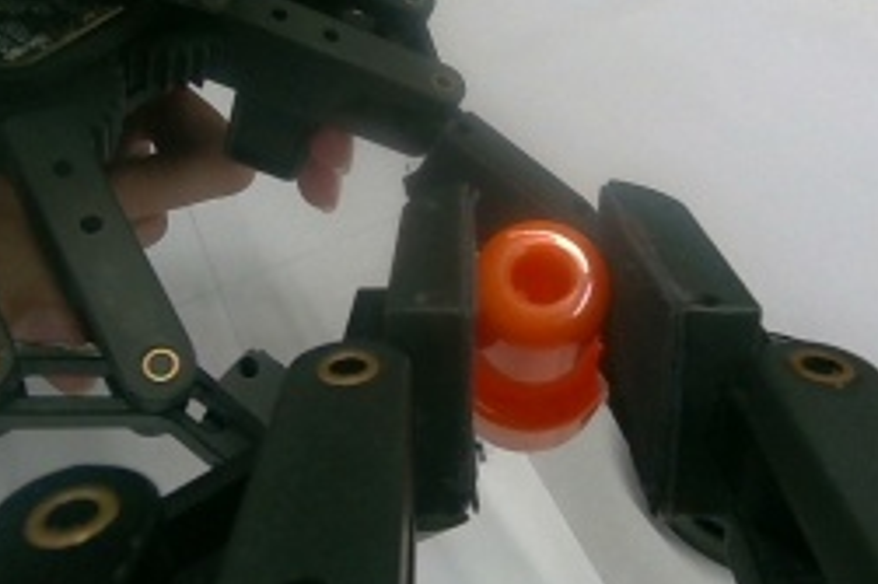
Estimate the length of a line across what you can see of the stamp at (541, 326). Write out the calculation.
Actual size ≈ 2.9 cm
Opposite edges: (537, 450), (546, 223)
Apparent size = √((546 - 537)² + (450 - 223)²) = 227 px
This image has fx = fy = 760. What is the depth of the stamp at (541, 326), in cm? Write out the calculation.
Distance from the camera = focal length × actual size / apparent size = 760 × 2.9 / 227 = 9.7 cm
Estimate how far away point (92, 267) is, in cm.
11.0
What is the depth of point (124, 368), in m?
0.106
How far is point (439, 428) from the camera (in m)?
0.074
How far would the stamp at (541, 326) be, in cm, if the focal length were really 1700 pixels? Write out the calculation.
Distance from the camera = focal length × actual size / apparent size = 1700 × 2.9 / 227 = 21.7 cm
